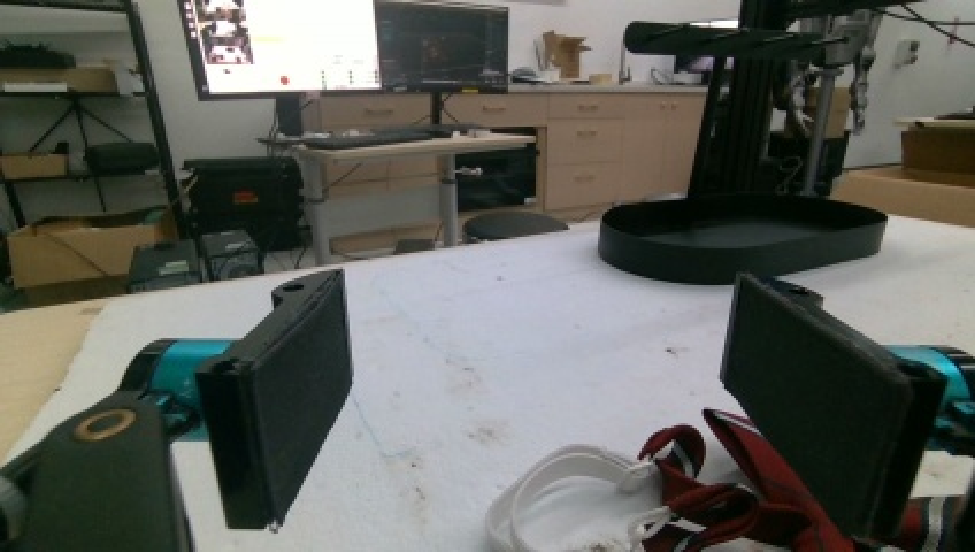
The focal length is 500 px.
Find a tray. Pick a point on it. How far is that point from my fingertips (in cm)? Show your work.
Where the fingertips would meet: pixel (530, 308), depth ≈ 11.4 cm
Tray: pixel (741, 235), depth ≈ 52.7 cm
Forward = object depth - fingertip depth = 52.7 - 11.4 = 41.3 cm
Right of the fingertips ≈ 25.9 cm
Down from the fingertips ≈ -5.0 cm
Distance = √(forward² + right² + down²) = √(41.3² + 25.9² + (-5.0)²) = 49.0 cm
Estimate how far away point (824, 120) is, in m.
3.25
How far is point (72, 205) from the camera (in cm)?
248.2
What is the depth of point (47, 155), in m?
2.29
